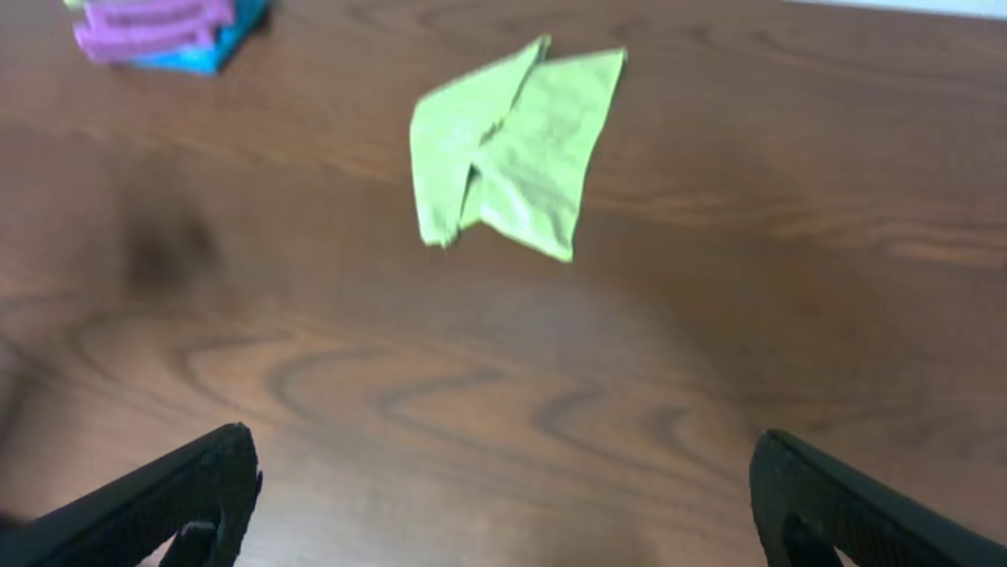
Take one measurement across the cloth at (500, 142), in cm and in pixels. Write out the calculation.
Physical size ≈ 19.3 cm
Endpoints: (410, 128), (589, 157)
Apparent size = √((589 - 410)² + (157 - 128)²) = 181 px
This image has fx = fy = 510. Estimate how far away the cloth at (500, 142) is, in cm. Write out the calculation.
Depth = focal length × physical size / apparent size = 510 × 19.3 / 181 = 54.4 cm
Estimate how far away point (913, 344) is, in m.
0.437
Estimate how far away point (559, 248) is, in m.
0.483
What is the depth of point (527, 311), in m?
0.464
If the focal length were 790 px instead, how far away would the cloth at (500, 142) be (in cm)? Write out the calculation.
Depth = focal length × physical size / apparent size = 790 × 19.3 / 181 = 84.2 cm
